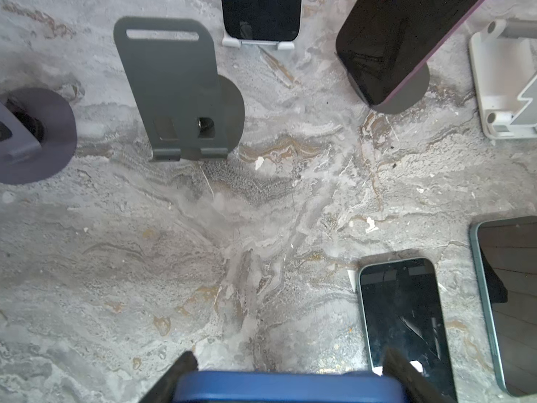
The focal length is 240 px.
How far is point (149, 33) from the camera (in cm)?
14.6
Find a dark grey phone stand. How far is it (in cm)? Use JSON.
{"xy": [191, 106], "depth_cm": 17.3}
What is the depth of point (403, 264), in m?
0.217
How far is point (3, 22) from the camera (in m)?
0.228
